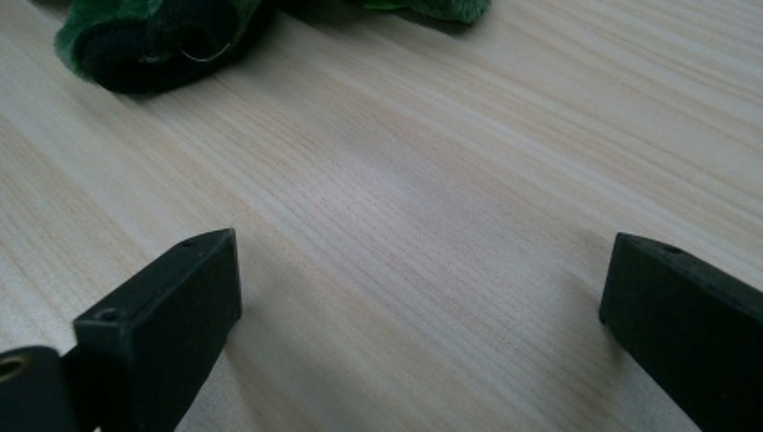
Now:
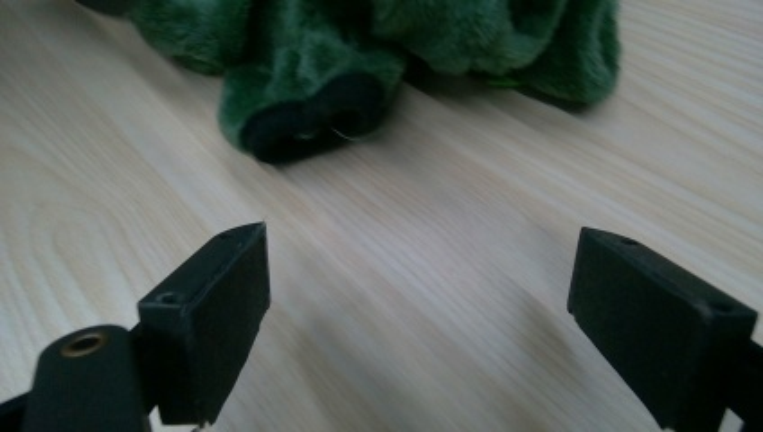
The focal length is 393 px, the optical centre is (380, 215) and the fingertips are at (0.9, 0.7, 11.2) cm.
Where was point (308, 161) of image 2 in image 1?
[173, 93]
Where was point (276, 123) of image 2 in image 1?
[110, 42]
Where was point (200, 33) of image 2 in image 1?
out of view
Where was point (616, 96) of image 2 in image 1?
[495, 18]
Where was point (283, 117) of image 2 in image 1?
[118, 36]
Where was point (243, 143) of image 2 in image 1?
[80, 66]
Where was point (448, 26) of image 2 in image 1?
out of view
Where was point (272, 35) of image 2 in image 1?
out of view
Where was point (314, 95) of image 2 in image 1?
[155, 12]
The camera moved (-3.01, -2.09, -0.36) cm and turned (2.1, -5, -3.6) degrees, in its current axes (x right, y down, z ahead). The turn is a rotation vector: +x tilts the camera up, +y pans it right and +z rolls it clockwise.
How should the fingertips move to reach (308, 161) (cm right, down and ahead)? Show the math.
In image 1: (173, 93)
Lens distortion: small
Without the rotation = (173, 93) rotated by (-2.1, 5, 3.6) degrees = (224, 102)
Parallax in x = 224 - 308 = -84 px
Pixels from centre = 224 - 380 = -156 px
Depth = (focal length * move right - pixels from centre * move ahead) / parallax = (393 * (-3.01) - (-156) * (-0.36)) / (-84) = (-1182.93 - 56.16) / (-84) = -1239.09 / (-84) = 14.8 cm
Right of the camera = (x - centre x) * depth / focal length = (308 - 380) * 14.8 / 393 = -2.7 cm
Down from the camera = (y - centre y) * depth / focal length = (161 - 215) * 14.8 / 393 = -2.0 cm
From the fingertips = (right, down, depth) - fingertips = (-2.7, -2.0, 14.8) - (0.9, 0.7, 11.2) = (-3.6, -2.7, 3.6) cm
Is that point where the fingertips would close? no
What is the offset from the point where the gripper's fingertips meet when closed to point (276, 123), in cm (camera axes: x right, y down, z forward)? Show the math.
In image 1: (110, 42)
Lens distortion: small
Without the rotation = (110, 42) rotated by (-2.1, 5, 3.6) degrees = (171, 53)
Parallax in x = 171 - 276 = -105 px
Pixels from centre = 171 - 380 = -209 px
Depth = (focal length * move right - pixels from centre * move ahead) / parallax = (393 * (-3.01) - (-209) * (-0.36)) / (-105) = (-1182.93 - 75.24) / (-105) = -1258.17 / (-105) = 12.0 cm
Right of the camera = (x - centre x) * depth / focal length = (276 - 380) * 12.0 / 393 = -3.2 cm
Down from the camera = (y - centre y) * depth / focal length = (123 - 215) * 12.0 / 393 = -2.8 cm
From the fingertips = (right, down, depth) - fingertips = (-3.2, -2.8, 12.0) - (0.9, 0.7, 11.2) = (-4.1, -3.5, 0.8) cm
Is that point where the fingertips would close? no
